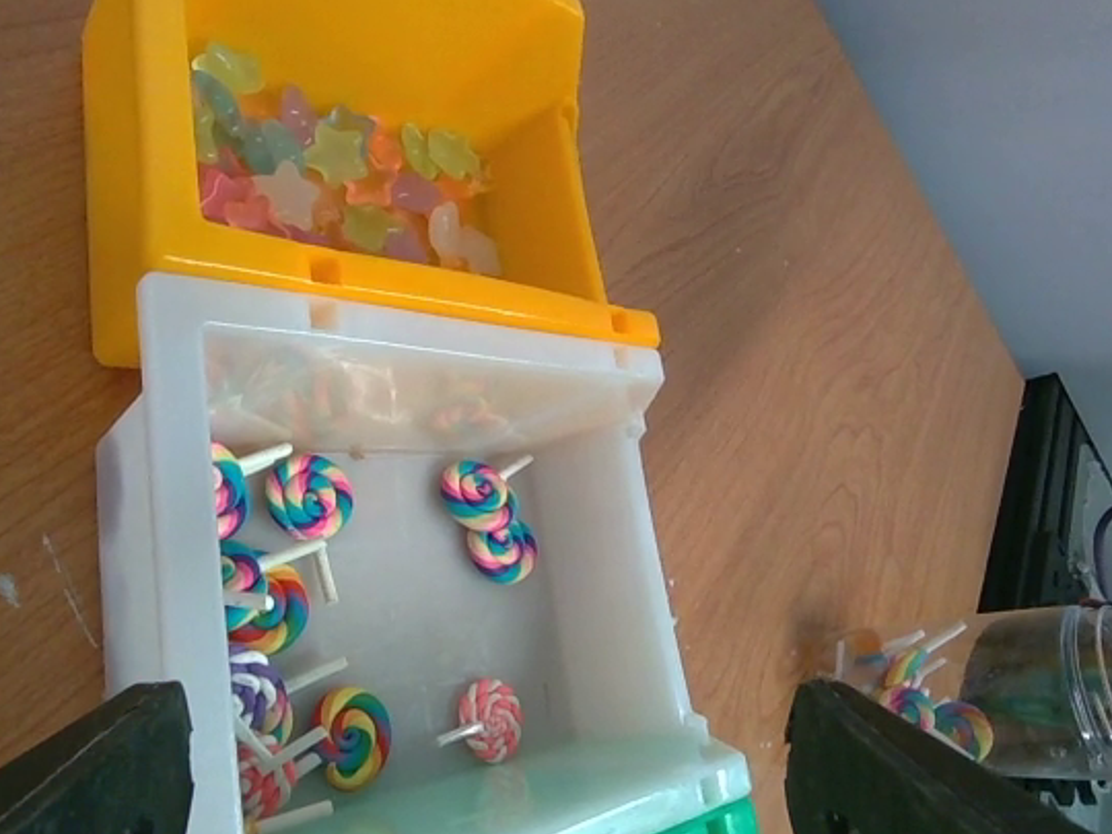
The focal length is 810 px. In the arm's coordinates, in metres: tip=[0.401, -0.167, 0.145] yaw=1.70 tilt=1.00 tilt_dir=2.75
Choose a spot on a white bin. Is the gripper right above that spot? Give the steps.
White bin: pixel (398, 394)
Spot straight below the gripper: (157, 749)
Error right in the image ≈ 0.032 m
Error up in the image ≈ 0.084 m
Image right, in the arm's axes = (cos(yaw), sin(yaw)) = (cos(1.70), sin(1.70)) = (-0.129, 0.992)
Image up, in the arm's axes = (-sin(yaw), cos(yaw)) = (-0.992, -0.129)
Move = error right · image right + error up · image up = 0.032 · (-0.129, 0.992) + 0.084 · (-0.992, -0.129) = (-0.087, 0.021) m
Target = tip + move = (0.401, -0.167) + (-0.087, 0.021) = (0.314, -0.146) m
Length of the move = √((-0.087)² + 0.021²) = 0.089 m
Lined up (within 0.02 m)? 0.089 ≥ 0.02, so no
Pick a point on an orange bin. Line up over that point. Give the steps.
Orange bin: pixel (435, 38)
Spot straight below the gripper: (157, 749)
Error right in the image ≈ 0.039 m
Error up in the image ≈ 0.211 m
Image right, in the arm's axes = (cos(yaw), sin(yaw)) = (cos(1.70), sin(1.70)) = (-0.129, 0.992)
Image up, in the arm's axes = (-sin(yaw), cos(yaw)) = (-0.992, -0.129)
Move = error right · image right + error up · image up = 0.039 · (-0.129, 0.992) + 0.211 · (-0.992, -0.129) = (-0.214, 0.011) m
Target = tip + move = (0.401, -0.167) + (-0.214, 0.011) = (0.187, -0.156) m
Length of the move = √((-0.214)² + 0.011²) = 0.214 m
Lined up before moving (within 0.02 m)? 0.214 ≥ 0.02, so no
